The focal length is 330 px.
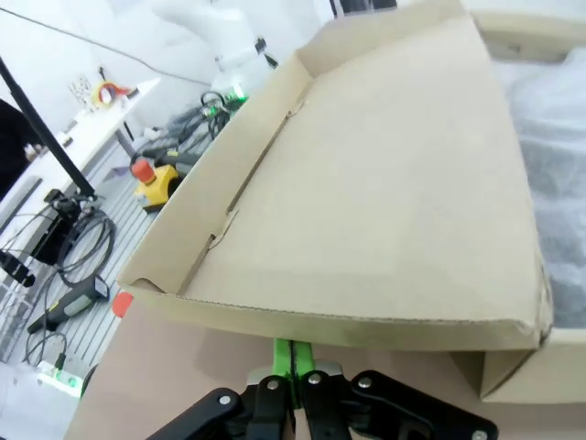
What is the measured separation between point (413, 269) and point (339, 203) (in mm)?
63

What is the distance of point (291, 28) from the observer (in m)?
1.590

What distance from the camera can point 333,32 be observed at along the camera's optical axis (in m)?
0.339

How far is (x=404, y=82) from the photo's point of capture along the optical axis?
0.748ft

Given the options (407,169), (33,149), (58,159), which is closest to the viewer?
(407,169)

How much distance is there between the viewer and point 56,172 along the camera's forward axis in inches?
32.82

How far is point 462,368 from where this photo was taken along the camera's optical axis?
0.621 ft

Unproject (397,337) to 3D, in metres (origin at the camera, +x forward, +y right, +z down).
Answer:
(0.100, 0.034, 0.036)

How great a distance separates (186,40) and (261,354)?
220.6 cm

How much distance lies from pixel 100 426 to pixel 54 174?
87.8cm

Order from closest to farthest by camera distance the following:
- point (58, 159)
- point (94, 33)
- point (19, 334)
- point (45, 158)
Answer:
point (58, 159)
point (19, 334)
point (45, 158)
point (94, 33)

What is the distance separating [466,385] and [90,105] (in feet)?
4.402

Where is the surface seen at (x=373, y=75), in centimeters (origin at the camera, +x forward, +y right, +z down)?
(28.9, 7.7, -14.5)

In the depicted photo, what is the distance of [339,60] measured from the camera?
0.363 m

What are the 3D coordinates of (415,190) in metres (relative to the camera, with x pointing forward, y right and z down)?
(0.149, 0.058, -0.018)

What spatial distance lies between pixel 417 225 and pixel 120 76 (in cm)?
263.1

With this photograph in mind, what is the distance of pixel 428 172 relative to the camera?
0.496 feet

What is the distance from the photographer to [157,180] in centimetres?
64.2

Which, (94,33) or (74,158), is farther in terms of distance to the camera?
(94,33)

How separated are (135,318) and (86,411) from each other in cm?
11.7

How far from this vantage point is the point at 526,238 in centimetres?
9.7

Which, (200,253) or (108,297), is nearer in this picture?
(200,253)

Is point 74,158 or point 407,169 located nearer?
point 407,169
